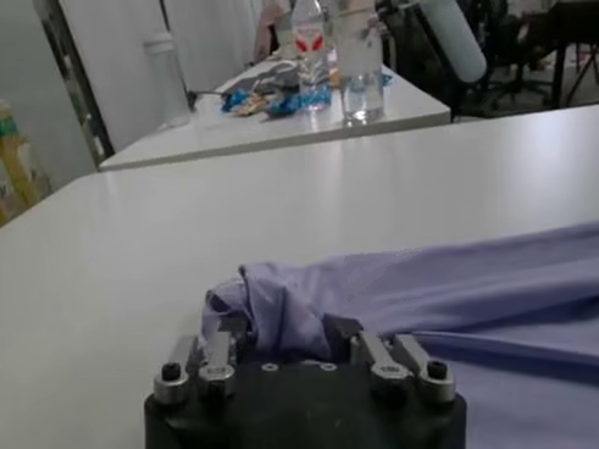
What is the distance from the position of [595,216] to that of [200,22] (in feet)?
12.461

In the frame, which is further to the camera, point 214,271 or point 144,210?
point 144,210

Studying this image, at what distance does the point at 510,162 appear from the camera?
41.4 centimetres

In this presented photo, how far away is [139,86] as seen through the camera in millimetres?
2344

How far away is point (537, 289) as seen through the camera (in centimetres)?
22.3

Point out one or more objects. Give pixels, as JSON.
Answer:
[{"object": "cloth", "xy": [278, 305]}]

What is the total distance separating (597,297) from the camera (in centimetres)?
25.6

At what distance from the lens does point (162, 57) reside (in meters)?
0.851

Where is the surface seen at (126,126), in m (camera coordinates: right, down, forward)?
(-0.958, -0.541, 2.150)

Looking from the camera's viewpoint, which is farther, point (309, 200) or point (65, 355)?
point (309, 200)

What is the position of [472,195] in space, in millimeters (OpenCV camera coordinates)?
(150, -25, 364)

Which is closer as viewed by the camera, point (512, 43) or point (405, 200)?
point (405, 200)

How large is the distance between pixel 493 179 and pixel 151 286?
1.037 ft

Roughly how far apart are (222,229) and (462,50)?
2066 mm

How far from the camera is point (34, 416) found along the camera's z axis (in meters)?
0.197

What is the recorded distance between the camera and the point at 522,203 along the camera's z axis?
336 mm

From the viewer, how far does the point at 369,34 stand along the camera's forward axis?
619 millimetres

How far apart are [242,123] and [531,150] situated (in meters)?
0.540
